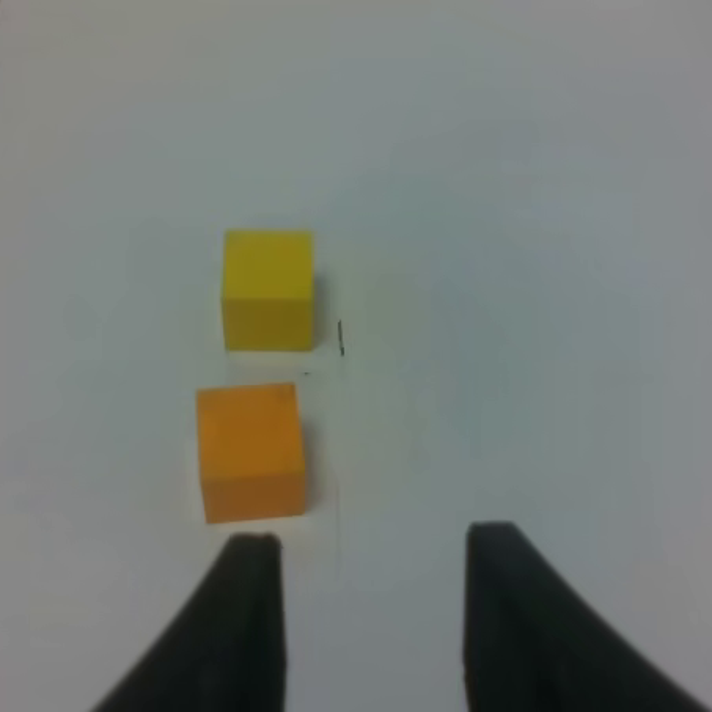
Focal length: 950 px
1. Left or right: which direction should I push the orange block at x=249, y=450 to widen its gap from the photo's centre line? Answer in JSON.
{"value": "left"}
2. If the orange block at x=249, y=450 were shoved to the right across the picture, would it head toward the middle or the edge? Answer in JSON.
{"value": "the middle"}
